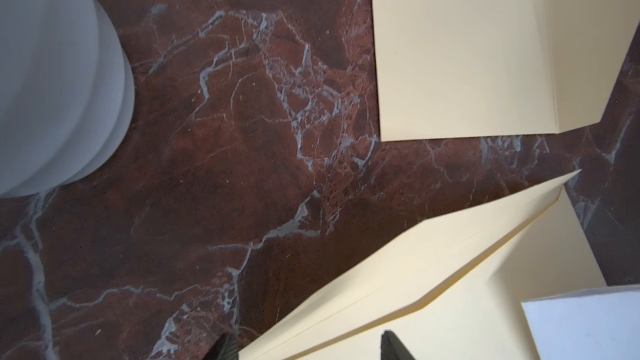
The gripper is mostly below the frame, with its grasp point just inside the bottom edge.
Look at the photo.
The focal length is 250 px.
From the wrist camera, does the cream envelope seen at column 499, row 56 show up left or right of the gripper?

right

how far is the paper seen at column 602, row 332 off the gripper centerline, left or right?

right: 13.9 cm

Forward gap along the tool axis between gripper tips and the paper seen at column 602, row 332?

1.9 cm

